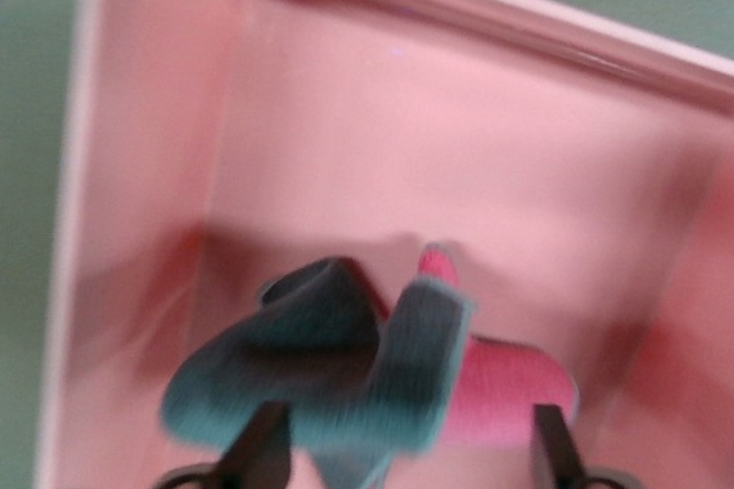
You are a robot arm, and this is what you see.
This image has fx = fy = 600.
State the up/down offset of the pink bin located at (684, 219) from the gripper's pointing line in the end effector's frame. In millimeters, please.
43 up
Does aligning the hand with the pink bin involve moving right? Return a boolean.
True
From the fingertips, how far forward (along the gripper axis) is the pink bin, in millimeters? Number only.
125
